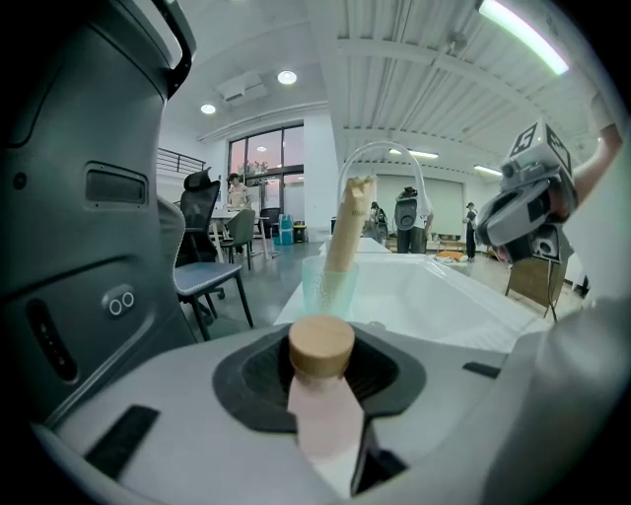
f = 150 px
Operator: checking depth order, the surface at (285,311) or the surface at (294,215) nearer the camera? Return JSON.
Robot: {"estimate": "surface at (285,311)"}
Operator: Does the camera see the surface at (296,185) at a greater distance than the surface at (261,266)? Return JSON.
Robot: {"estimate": true}
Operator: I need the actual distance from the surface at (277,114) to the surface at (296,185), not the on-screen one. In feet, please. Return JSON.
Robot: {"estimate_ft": 8.4}
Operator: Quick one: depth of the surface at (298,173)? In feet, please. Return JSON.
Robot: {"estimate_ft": 15.5}
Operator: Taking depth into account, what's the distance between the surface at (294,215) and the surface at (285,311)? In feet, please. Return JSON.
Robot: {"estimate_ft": 16.7}
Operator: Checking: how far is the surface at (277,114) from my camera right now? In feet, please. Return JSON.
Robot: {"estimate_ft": 12.4}
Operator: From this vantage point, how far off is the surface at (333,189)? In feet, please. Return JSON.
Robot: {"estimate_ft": 14.3}
